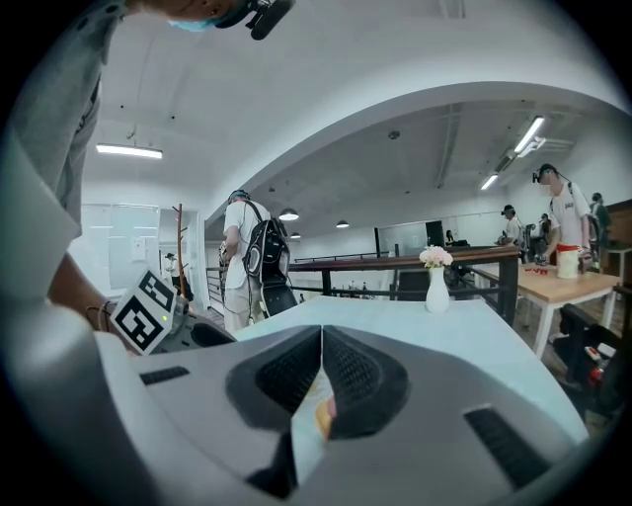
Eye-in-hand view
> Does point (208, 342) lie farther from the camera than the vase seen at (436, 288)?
nope
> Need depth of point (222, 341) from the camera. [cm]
around 20.3 centimetres
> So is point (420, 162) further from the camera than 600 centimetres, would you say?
nope
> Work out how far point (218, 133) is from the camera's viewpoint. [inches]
around 82.4 inches
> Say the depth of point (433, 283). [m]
around 0.555 metres
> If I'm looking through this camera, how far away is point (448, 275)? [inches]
around 106.1 inches
